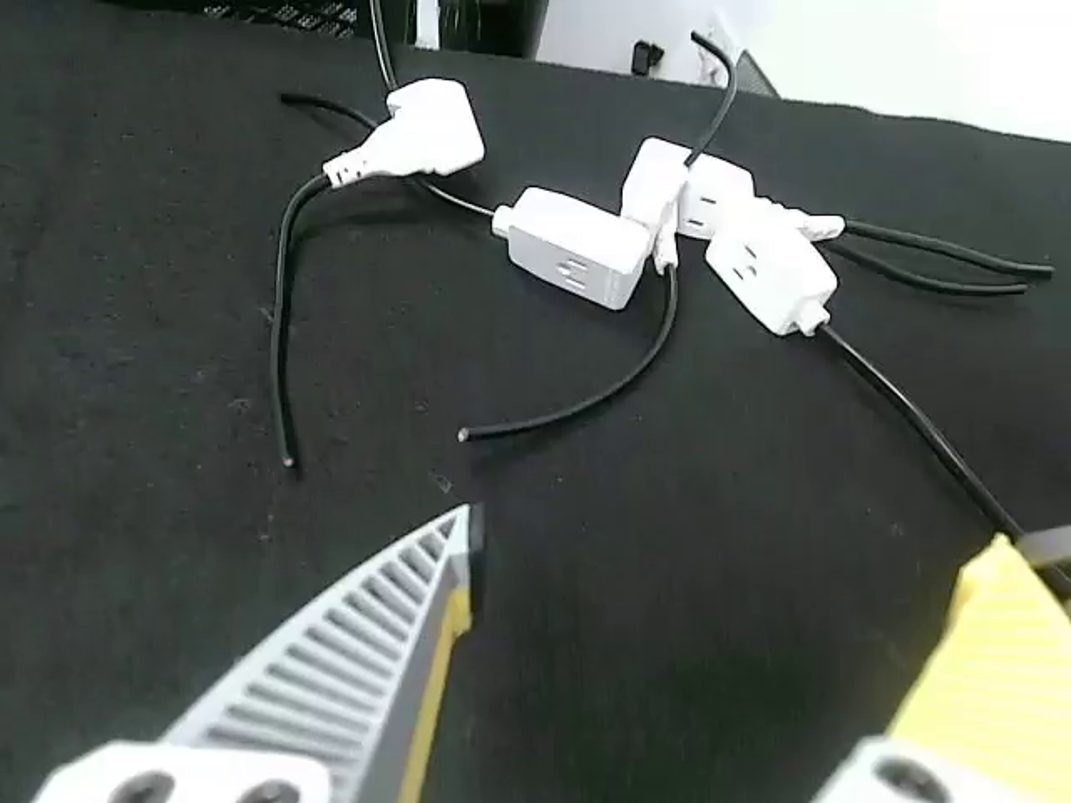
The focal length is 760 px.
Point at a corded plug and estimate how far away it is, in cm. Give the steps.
Position in the image: (429, 134)
Edge pixels: (323, 164), (472, 114)
Apparent size = √((472 - 323)² + (164 - 114)²) = 157 px
Actual size ≈ 5.7 cm
Distance = focal length × actual size / apparent size = 760 × 5.7 / 157 = 27.6 cm
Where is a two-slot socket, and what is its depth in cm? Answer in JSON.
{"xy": [574, 271], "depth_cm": 27.1}
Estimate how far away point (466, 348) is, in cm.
25.4
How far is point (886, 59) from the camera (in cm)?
98.5
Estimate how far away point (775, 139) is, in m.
0.391
